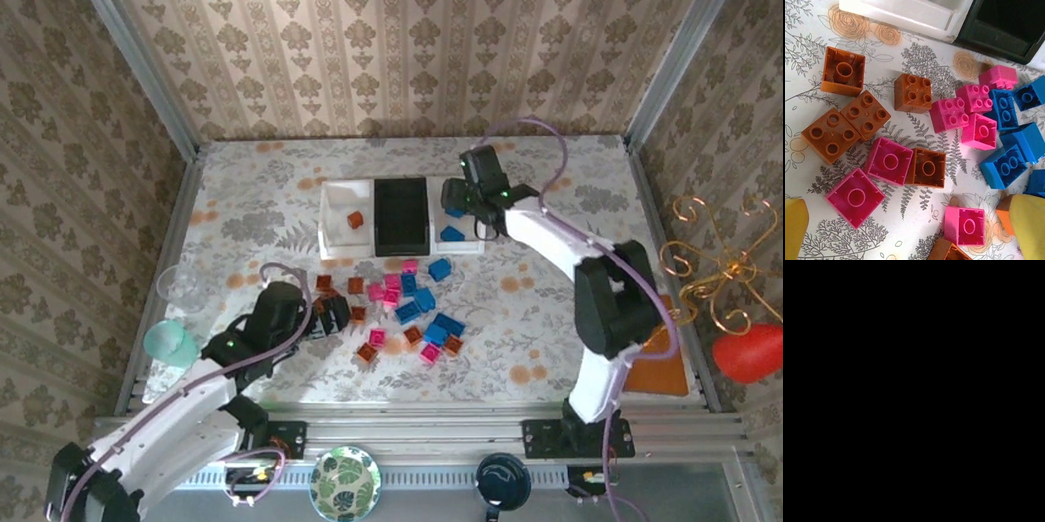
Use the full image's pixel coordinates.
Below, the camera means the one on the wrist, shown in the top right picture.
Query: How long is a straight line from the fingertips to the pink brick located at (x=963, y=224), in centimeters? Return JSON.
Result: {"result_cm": 11.9}
